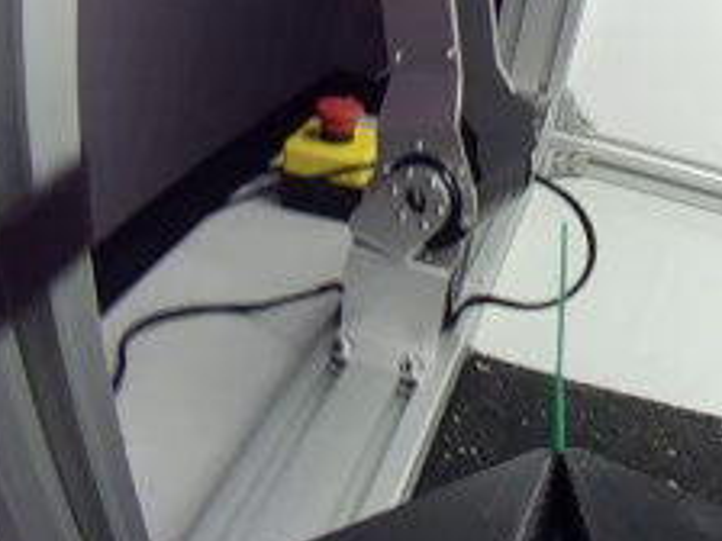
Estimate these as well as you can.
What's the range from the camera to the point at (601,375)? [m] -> 0.456 meters.
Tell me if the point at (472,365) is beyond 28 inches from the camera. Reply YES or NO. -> NO.
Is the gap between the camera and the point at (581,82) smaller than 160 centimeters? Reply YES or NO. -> YES.
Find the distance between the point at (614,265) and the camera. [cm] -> 58.0 centimeters.
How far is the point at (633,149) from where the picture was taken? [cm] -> 70.6 centimeters.
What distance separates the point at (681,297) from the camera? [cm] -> 54.4 centimeters.
